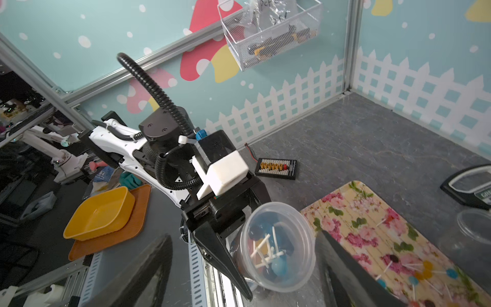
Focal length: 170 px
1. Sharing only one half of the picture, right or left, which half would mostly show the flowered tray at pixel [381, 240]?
Right.
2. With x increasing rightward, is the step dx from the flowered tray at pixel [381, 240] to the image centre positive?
No.
